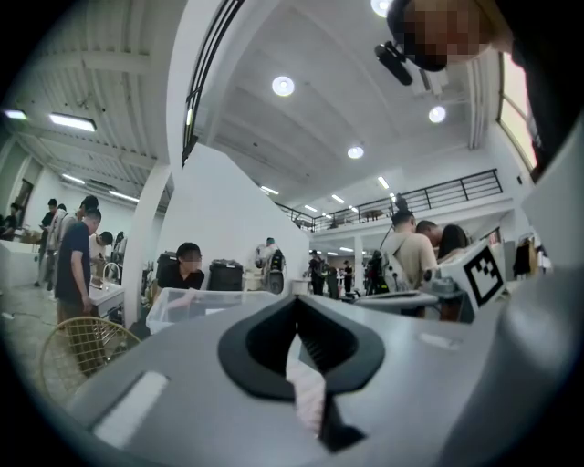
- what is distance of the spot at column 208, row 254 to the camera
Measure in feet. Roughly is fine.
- ~8 feet
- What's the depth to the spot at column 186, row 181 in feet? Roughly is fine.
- ~8 feet
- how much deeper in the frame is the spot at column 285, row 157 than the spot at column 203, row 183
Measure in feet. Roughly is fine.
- ~11 feet
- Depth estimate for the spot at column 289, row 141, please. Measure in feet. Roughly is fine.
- ~17 feet
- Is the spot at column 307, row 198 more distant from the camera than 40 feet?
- no
